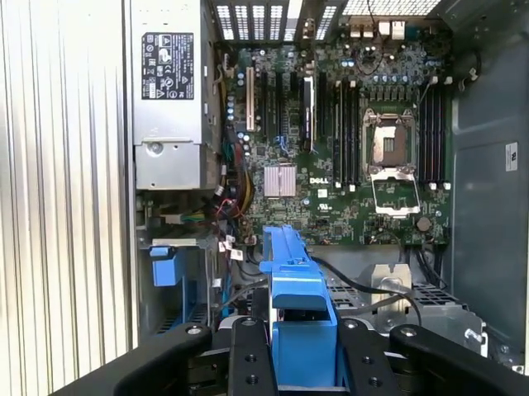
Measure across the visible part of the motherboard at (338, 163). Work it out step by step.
Real span: about 29.3 cm
Endpoints: (338, 38), (338, 243)
Span in pixels = 243 - 38 = 205 px
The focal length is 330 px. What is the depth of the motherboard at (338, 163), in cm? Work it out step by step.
Depth = focal length * real span / span in pixels = 330 * 29.3 / 205 = 47.2 cm
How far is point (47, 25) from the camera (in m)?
0.473
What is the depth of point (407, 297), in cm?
36.7
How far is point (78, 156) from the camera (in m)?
0.491
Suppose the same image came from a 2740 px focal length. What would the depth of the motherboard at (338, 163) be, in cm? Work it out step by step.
Depth = focal length * real span / span in pixels = 2740 * 29.3 / 205 = 391.6 cm
